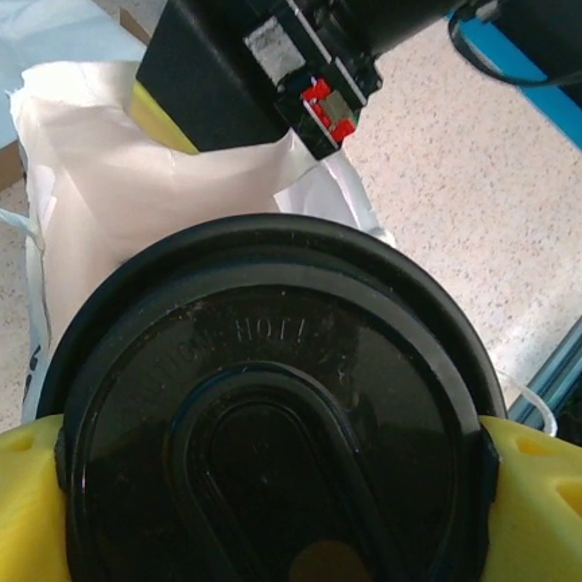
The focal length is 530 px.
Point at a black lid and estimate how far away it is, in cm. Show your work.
Position in the image: (271, 423)
Edge pixels: (42, 398), (499, 398)
Span in the image = 499 - 42 = 457 px
Physical span ≈ 8.1 cm
Distance from the camera = focal length · physical span / span in the image = 530 · 8.1 / 457 = 9.4 cm
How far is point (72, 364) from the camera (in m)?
0.094
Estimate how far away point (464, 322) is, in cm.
9.5
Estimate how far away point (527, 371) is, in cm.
49.0
